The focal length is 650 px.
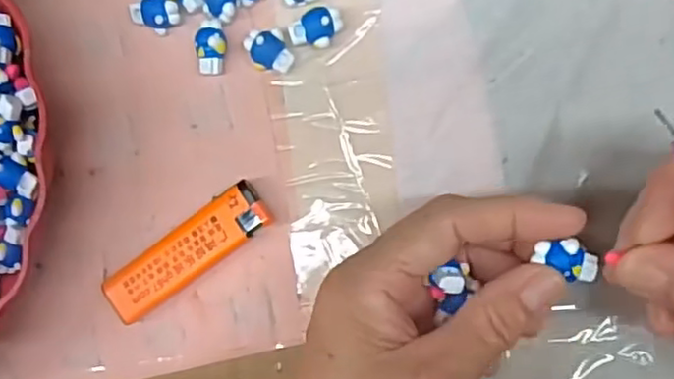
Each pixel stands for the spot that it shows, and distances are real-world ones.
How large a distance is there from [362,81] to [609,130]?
10.0 centimetres

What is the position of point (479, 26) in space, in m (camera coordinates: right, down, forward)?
(0.056, -0.065, 0.282)

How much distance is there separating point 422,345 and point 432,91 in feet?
0.37

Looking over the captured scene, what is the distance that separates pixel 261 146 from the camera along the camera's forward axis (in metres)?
0.29

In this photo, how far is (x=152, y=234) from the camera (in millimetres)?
290

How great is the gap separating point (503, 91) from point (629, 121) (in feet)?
0.16

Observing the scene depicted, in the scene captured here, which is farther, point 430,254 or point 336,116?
point 336,116

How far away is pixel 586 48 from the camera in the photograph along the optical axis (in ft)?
0.91

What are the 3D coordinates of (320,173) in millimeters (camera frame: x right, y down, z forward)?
(-8, -6, 283)

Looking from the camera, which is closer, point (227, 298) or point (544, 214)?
point (544, 214)

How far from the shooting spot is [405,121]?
11.01 inches

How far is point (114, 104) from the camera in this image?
293 mm

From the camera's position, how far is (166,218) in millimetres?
290

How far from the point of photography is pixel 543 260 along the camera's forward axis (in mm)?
227

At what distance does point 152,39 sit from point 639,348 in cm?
24.1

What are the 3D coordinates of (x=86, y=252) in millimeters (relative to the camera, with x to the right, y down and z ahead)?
(-116, 29, 289)

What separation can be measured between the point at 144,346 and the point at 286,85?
13.3 centimetres

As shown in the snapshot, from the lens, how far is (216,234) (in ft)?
0.89

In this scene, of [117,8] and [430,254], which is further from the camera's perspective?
[117,8]

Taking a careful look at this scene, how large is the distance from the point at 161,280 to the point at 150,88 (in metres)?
0.09

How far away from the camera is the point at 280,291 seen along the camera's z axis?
282 mm
